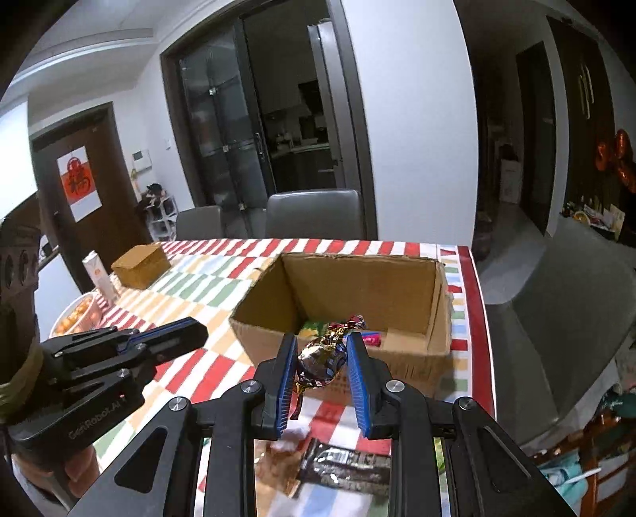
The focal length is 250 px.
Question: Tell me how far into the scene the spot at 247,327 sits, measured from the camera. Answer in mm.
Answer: Estimated at 248 mm.

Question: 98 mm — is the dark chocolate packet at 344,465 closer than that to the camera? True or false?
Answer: false

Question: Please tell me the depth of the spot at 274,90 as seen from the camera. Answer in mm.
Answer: The camera is 2933 mm from the spot at 274,90.

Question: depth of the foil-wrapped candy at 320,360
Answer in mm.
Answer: It's about 110 mm away.

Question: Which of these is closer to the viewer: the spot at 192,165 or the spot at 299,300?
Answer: It looks like the spot at 299,300 is nearer.

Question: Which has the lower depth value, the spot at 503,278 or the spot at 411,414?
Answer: Looks like the spot at 411,414.

